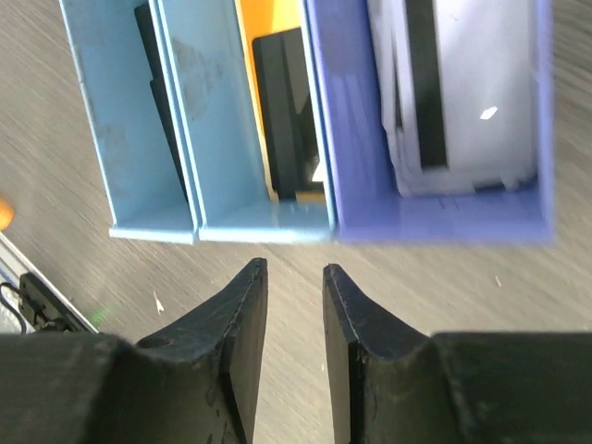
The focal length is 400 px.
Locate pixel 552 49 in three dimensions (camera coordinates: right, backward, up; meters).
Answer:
(0.110, -0.167, 0.074)

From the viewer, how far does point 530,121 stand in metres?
0.163

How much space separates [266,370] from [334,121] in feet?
0.735

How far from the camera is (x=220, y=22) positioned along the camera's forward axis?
0.671ft

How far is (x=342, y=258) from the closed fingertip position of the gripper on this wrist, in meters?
0.105

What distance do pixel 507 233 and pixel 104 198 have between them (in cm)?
33.6

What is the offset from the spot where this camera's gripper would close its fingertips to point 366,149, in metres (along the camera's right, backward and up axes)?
(0.033, -0.033, 0.050)

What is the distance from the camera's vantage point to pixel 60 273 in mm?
438

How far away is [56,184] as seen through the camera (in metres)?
0.395

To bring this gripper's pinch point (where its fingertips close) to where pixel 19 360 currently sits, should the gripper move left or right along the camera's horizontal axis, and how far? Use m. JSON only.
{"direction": "left", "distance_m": 0.022}

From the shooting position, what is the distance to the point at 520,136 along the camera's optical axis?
0.167m

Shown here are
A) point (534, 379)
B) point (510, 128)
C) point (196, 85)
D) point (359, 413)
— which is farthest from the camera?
point (196, 85)

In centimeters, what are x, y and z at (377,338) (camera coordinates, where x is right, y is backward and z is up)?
(1.6, -7.7, -2.2)

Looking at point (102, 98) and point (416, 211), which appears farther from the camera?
point (102, 98)

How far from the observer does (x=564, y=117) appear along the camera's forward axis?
0.172m

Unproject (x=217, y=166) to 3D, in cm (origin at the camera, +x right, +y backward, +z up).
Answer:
(-4.0, -20.4, 2.8)

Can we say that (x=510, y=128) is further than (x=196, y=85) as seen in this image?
No

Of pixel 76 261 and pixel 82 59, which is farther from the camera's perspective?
pixel 76 261

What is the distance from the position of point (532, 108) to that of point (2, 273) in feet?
1.954

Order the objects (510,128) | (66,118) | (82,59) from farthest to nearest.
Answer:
(66,118) → (82,59) → (510,128)

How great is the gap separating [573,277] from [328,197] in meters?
0.128

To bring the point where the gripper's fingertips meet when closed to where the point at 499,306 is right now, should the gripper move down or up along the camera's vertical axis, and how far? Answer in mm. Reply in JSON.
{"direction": "down", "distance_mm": 28}

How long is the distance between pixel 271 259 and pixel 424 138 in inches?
5.44

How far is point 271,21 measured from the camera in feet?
0.664

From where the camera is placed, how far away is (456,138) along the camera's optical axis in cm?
17.8

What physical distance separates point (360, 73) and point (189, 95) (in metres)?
0.080

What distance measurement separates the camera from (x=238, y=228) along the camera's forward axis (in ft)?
0.605
